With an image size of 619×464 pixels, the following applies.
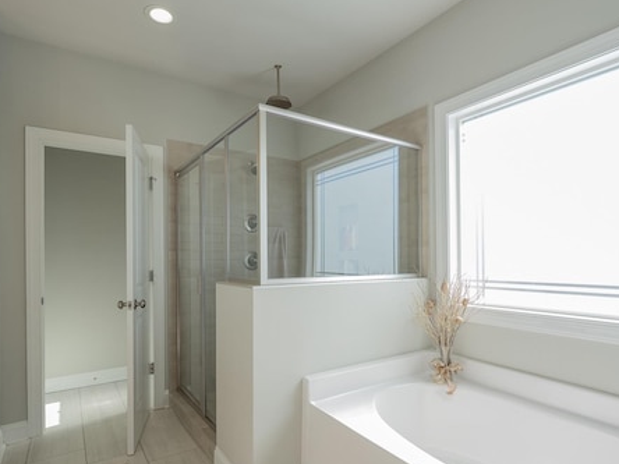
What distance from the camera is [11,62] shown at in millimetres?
2480

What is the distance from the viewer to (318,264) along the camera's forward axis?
197cm

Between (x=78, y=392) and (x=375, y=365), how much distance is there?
287 cm

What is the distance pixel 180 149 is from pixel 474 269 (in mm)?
2451

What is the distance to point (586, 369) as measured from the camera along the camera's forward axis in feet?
5.19

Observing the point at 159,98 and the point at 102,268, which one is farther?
the point at 102,268

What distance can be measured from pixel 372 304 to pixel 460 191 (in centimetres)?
91

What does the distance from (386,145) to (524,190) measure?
0.84m

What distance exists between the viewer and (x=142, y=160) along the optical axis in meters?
2.61

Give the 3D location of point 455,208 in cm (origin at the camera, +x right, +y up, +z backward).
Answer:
(91, 14, -222)

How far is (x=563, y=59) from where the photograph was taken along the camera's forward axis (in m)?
1.72

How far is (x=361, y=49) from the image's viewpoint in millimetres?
2699

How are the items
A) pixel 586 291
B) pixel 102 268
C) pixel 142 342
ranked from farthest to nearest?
pixel 102 268 > pixel 142 342 > pixel 586 291

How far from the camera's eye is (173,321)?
2.95 metres

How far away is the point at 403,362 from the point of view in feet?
6.65

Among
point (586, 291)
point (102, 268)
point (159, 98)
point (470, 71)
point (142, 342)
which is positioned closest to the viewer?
point (586, 291)

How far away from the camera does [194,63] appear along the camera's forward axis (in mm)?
2867

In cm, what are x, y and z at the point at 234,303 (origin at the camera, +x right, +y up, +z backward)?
(-38, -37, -180)

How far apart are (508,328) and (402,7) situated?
77.7 inches

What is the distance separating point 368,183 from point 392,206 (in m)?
0.22

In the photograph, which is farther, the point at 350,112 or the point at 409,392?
the point at 350,112

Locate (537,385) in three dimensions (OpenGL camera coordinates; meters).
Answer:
(1.13, -0.76, -1.70)

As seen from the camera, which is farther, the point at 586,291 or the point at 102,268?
the point at 102,268
